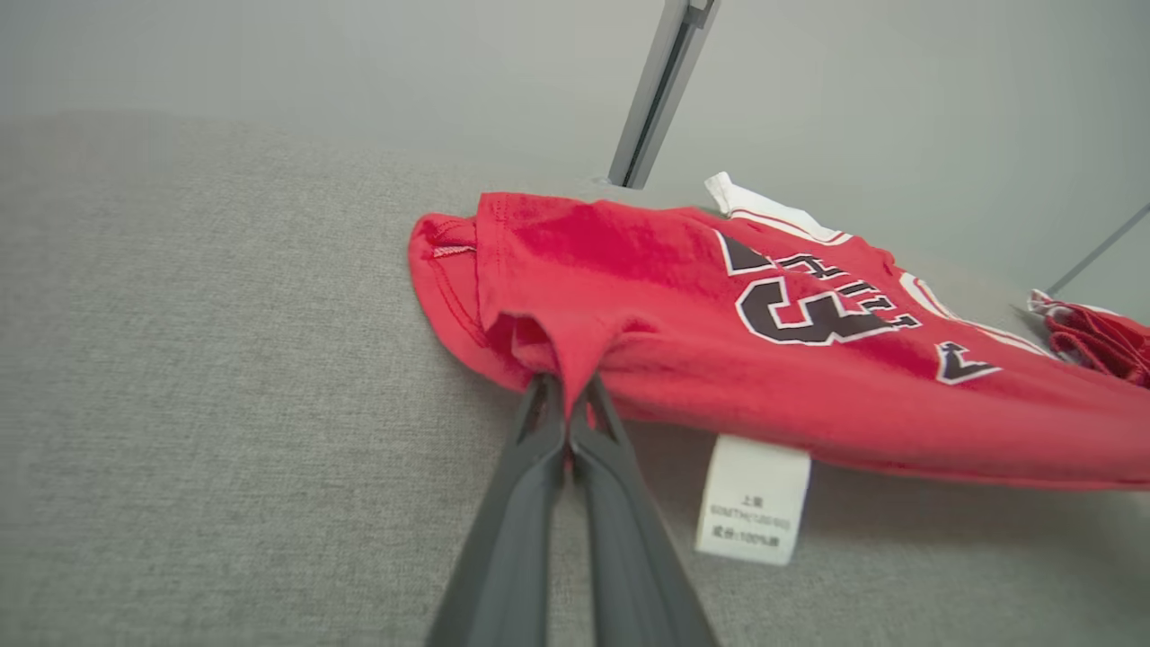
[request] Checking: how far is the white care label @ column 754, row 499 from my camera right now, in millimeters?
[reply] 118 millimeters
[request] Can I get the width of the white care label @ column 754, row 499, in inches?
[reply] 1.1 inches
